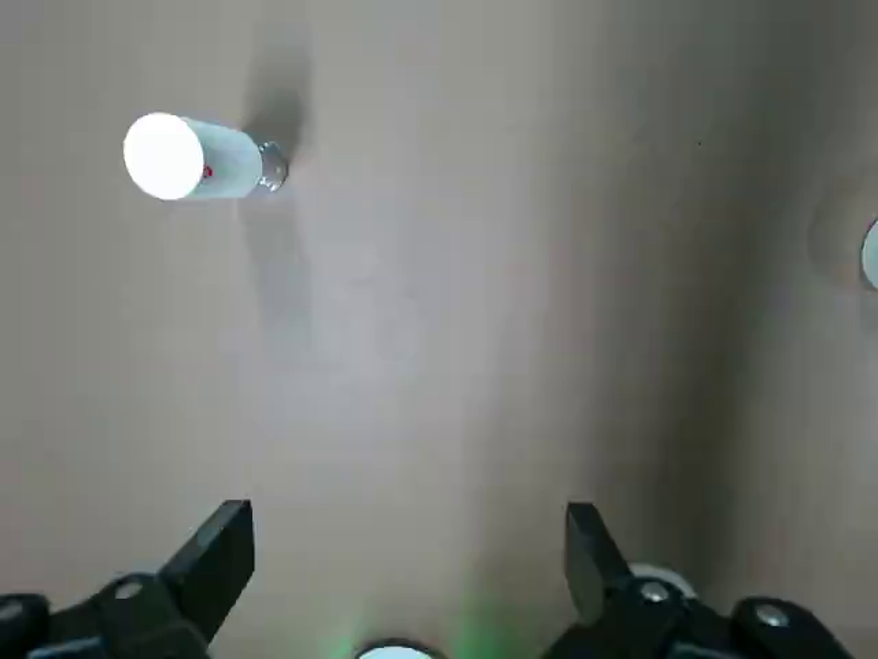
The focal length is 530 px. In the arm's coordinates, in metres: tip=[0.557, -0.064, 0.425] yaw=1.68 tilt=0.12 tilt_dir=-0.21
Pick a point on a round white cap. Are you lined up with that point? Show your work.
Round white cap: at (162, 151)
Spot straight below the gripper: (455, 289)
Gap right in the image: about -0.202 m
Gap up in the image: about 0.126 m
Image right, in the arm's axes = (cos(yaw), sin(yaw)) = (cos(1.68), sin(1.68)) = (-0.109, 0.994)
Image up, in the arm's axes = (-sin(yaw), cos(yaw)) = (-0.994, -0.109)
Move = gap right * image right + gap up * image up = -0.202 * (-0.109, 0.994) + 0.126 * (-0.994, -0.109) = (-0.103, -0.215) m
New position = tip + move = (0.557, -0.064) + (-0.103, -0.215) = (0.454, -0.279) m
Distance to move = sqrt((-0.103)^2 + (-0.215)^2) = 0.238 m
Lined up (within 0.02 m)? 0.238 >= 0.02, so no
